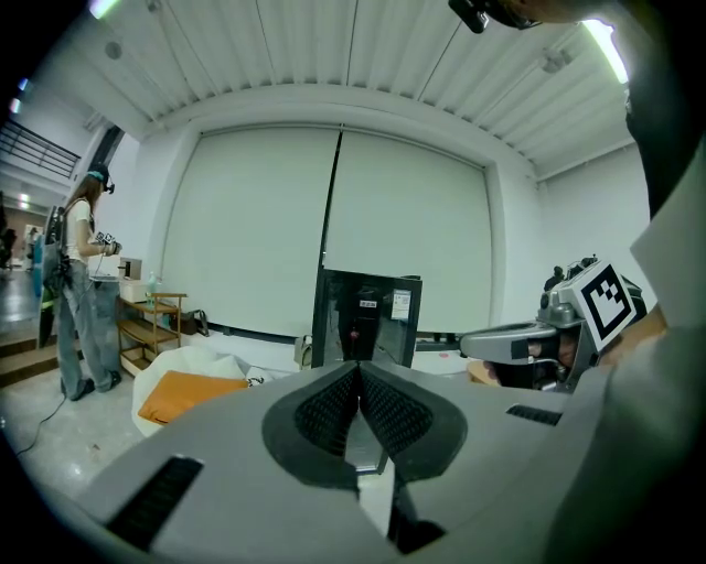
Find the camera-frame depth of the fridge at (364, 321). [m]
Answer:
Depth: 0.568 meters.
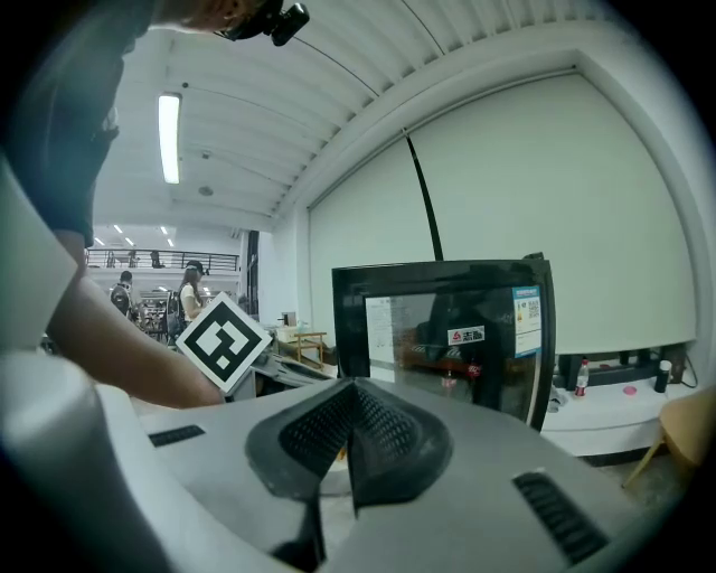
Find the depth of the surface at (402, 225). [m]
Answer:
Depth: 1.313 meters.
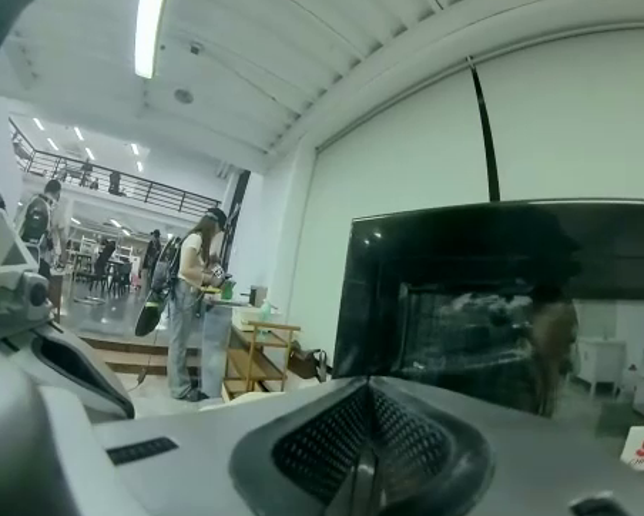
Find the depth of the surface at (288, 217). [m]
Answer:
Depth: 2.102 meters.
